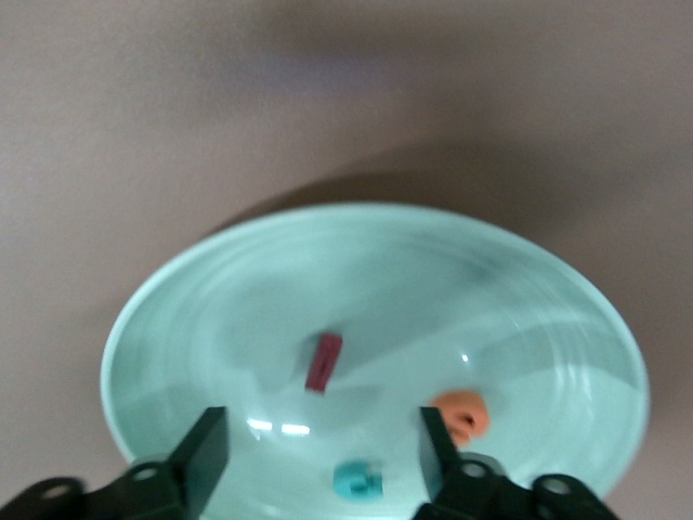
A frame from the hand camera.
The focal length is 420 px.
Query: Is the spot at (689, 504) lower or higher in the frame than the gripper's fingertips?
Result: Lower.
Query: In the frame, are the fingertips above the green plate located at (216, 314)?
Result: No.
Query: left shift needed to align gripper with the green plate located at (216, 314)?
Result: Yes.
